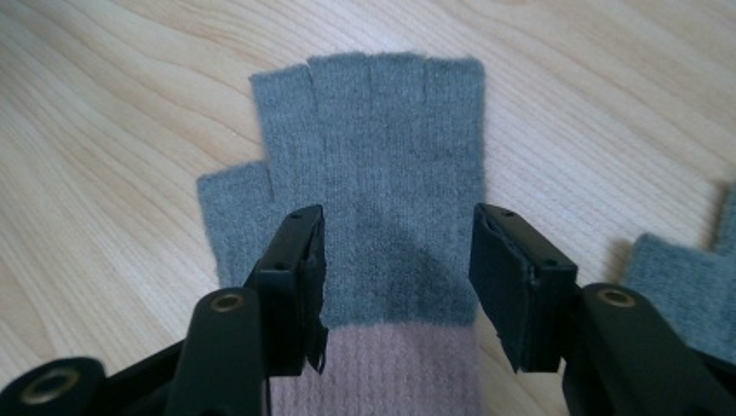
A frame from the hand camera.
> How far do you reckon the grey fingerless glove at column 374, row 165 is from the surface at column 219, row 215?
[1] 64 mm [2] 41 mm
1
> Which of these is closer to the viewer: the surface at column 545, row 73 or the surface at column 320, row 210?
[1] the surface at column 320, row 210 [2] the surface at column 545, row 73
1
> Looking at this photo, what's the depth of the grey fingerless glove at column 374, row 165?
[1] 148 mm [2] 91 mm [3] 56 mm
1
> Please tell me the depth of the surface at column 52, row 91 as seen from the camera.
[1] 168 mm [2] 88 mm
1
> Less than 200 mm between the lens and the surface at column 219, row 215?
[1] Yes [2] No
1
> how far away is the surface at column 349, row 207 from the camera in this shot
[1] 265 mm [2] 146 mm [3] 80 mm
2
> Guess how far the surface at column 99, row 295 is from the lens.
[1] 148 mm [2] 91 mm
1
> Estimate how far from the lens the surface at column 280, row 149 is.
[1] 103 mm [2] 152 mm [3] 47 mm [4] 69 mm
2
